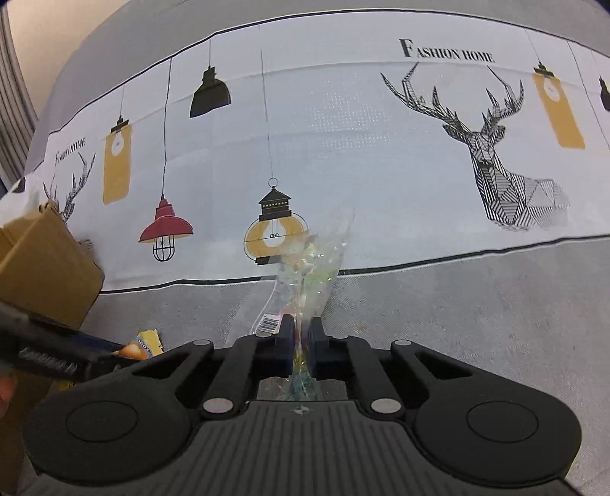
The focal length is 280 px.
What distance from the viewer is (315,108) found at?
0.897 feet

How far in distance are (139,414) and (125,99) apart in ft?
1.483

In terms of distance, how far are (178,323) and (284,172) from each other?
0.176 m

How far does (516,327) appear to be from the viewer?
0.151 metres

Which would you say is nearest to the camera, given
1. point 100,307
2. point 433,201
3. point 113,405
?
point 113,405

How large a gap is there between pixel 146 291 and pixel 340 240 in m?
0.211

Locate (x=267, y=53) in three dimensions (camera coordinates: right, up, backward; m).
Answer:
(-0.046, 0.248, -0.278)

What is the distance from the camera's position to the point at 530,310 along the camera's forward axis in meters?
0.155

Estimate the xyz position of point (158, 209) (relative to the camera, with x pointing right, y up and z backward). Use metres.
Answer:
(-0.173, 0.058, -0.304)

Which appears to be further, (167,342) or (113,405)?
(167,342)

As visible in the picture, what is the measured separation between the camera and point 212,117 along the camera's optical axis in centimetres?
29.3

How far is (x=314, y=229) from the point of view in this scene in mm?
258

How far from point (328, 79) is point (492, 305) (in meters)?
0.274

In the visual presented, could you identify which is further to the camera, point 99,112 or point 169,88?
point 99,112

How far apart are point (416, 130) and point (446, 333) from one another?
19.9 cm

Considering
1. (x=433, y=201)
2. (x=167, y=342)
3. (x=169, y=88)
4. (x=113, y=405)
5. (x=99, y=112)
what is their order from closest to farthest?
(x=113, y=405), (x=167, y=342), (x=433, y=201), (x=169, y=88), (x=99, y=112)

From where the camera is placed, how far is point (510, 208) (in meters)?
0.217

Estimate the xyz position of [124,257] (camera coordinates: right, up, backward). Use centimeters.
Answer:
(-22.9, 0.2, -30.9)

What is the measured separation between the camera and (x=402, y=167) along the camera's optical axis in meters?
0.252

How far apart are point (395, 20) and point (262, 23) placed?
6.68 inches

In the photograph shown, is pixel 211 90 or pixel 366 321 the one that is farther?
pixel 211 90

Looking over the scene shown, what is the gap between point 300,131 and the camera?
0.905ft

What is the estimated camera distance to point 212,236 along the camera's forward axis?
28.6 centimetres
